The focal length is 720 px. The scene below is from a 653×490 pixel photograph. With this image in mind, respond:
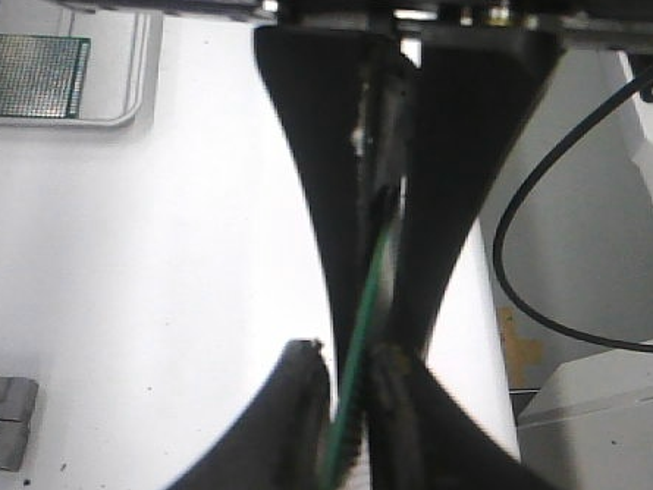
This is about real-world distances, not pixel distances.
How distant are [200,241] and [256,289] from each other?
1.61 inches

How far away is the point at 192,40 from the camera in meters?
0.44

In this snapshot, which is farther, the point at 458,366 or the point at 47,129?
the point at 47,129

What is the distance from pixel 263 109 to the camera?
0.42 m

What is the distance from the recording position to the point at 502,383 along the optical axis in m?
0.35

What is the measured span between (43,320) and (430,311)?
0.832ft

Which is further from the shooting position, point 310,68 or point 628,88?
point 628,88

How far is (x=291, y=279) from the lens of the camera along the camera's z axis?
370 mm

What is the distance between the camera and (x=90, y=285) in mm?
362

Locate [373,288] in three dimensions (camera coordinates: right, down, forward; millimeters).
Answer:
(9, 8, 142)

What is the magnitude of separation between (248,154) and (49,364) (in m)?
0.15

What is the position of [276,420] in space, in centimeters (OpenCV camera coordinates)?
(-0.6, 2.0, 8.5)

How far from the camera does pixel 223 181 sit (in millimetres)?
399

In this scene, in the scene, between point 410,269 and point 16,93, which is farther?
point 16,93

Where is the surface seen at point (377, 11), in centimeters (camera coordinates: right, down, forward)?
(1.0, -4.6, 14.1)

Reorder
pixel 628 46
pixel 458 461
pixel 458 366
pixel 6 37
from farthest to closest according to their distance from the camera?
pixel 6 37, pixel 458 366, pixel 628 46, pixel 458 461

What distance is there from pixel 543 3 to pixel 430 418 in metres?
0.08

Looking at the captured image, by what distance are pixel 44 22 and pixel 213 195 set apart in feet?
0.53

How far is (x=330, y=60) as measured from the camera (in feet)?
0.47

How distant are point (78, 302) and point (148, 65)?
151 mm

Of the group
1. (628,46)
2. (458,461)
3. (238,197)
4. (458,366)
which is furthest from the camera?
(238,197)

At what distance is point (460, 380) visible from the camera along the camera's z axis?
0.35 m

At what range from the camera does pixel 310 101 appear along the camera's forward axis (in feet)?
0.48
